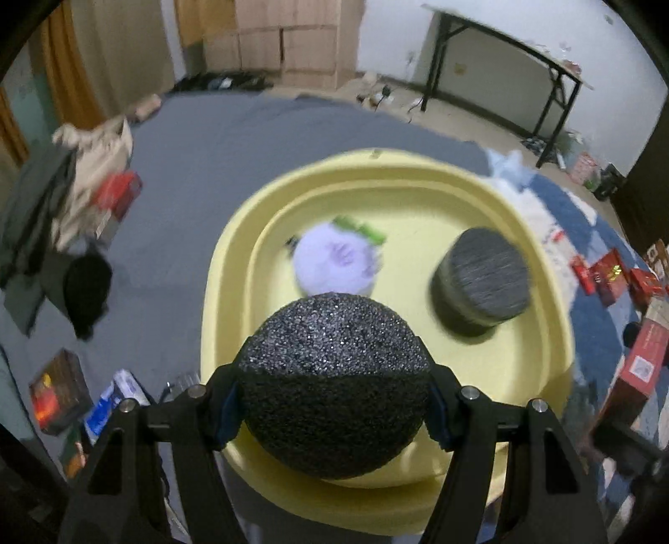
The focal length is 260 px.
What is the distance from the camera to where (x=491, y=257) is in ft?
0.45

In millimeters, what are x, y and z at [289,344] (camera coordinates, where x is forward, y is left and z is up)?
(82, 14, -24)

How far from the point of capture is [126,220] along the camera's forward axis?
20.2 cm

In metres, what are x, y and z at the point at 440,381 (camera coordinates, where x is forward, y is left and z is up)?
(0.078, -0.038, -0.037)

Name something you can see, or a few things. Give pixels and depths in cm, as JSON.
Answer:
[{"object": "yellow basin", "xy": [234, 252], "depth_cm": 16.2}, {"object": "black foam ball", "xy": [334, 382], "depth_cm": 7.7}, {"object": "pale purple ball", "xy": [334, 260], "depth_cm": 18.1}, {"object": "dark round tin", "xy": [481, 280], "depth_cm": 13.2}]

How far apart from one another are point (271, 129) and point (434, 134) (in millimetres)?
200

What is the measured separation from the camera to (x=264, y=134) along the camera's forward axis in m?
0.25

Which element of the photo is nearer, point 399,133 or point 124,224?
point 124,224

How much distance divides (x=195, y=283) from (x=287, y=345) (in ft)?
0.44

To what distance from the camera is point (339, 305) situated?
0.09 metres

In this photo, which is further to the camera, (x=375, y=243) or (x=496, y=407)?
(x=375, y=243)

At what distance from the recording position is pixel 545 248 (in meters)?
0.20

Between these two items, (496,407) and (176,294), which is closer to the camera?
(496,407)

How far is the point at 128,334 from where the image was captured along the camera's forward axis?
157 millimetres

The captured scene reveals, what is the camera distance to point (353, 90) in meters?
1.31

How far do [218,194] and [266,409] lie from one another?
0.666ft

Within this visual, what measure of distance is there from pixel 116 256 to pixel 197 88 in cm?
148.2

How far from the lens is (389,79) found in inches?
55.27
